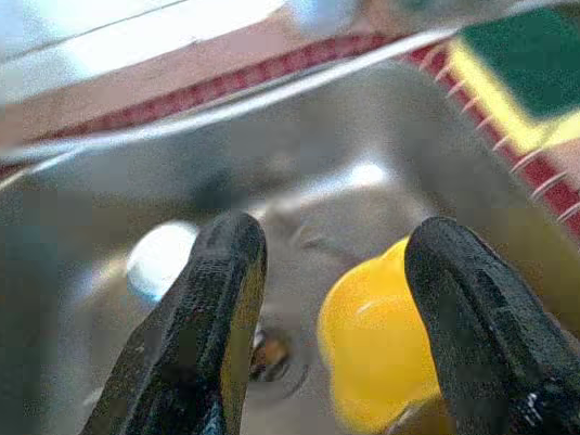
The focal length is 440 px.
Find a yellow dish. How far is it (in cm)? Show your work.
Position in the image: (371, 332)
Endpoints: (357, 267), (391, 420)
Span in pixels = √((391 - 357)² + (420 - 267)²) = 157 px
True span ≈ 10.9 cm
Distance from the camera = focal length × true span / span in pixels = 440 × 10.9 / 157 = 30.5 cm
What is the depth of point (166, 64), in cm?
37.1
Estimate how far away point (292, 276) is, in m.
0.405
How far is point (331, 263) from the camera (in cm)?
40.4
